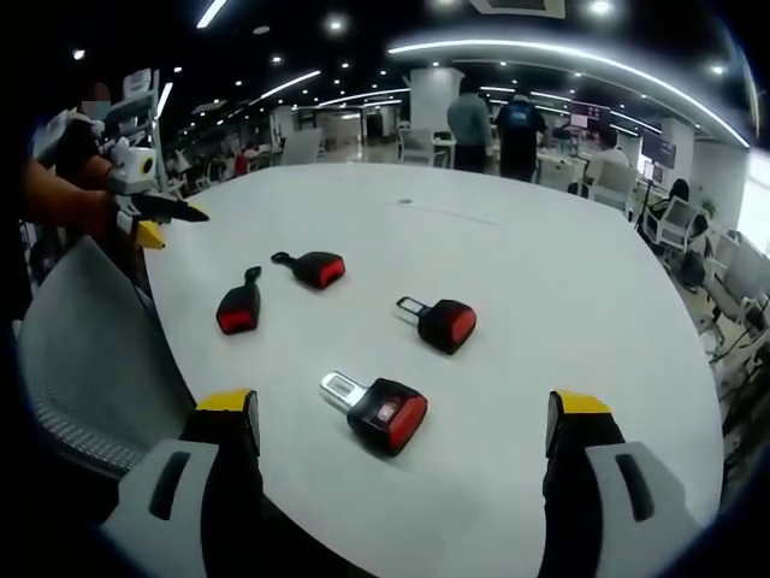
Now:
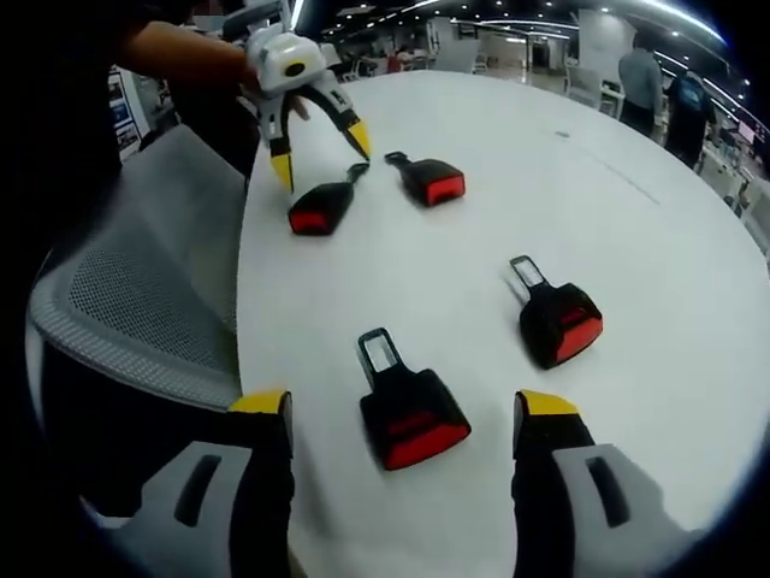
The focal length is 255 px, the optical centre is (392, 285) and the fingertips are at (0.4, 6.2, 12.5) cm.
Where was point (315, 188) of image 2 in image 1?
[228, 293]
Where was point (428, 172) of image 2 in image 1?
[316, 262]
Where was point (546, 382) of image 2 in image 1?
[456, 360]
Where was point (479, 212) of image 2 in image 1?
[361, 281]
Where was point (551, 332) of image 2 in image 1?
[444, 327]
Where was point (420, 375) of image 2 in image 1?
[377, 382]
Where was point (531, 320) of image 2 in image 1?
[426, 329]
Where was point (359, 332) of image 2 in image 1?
[316, 383]
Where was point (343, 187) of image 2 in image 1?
[249, 288]
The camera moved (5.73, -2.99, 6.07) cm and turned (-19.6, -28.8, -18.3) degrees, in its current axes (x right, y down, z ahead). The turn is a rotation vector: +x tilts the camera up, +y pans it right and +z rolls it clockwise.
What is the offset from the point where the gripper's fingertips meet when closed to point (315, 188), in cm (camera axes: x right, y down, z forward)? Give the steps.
Match in image 1: (228, 293)
Lens distortion: too large to triangulate
Estimated depth ≈ 27.9 cm
Right of the camera ≈ -9.1 cm
Down from the camera ≈ -11.6 cm
Offset = (right, down, depth) - fingertips = (-9.1, -11.6, 27.9) - (0.4, 6.2, 12.5) = (-9.5, -17.8, 15.4) cm
Between the fingers? no
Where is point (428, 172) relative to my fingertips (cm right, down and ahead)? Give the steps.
Match in image 1: (316, 262)
Lens distortion: too large to triangulate
Estimated depth ≈ 25.2 cm
Right of the camera ≈ 3.9 cm
Down from the camera ≈ -12.0 cm
Offset = (right, down, depth) - fingertips = (3.9, -12.0, 25.2) - (0.4, 6.2, 12.5) = (3.5, -18.2, 12.7) cm
Between the fingers? no
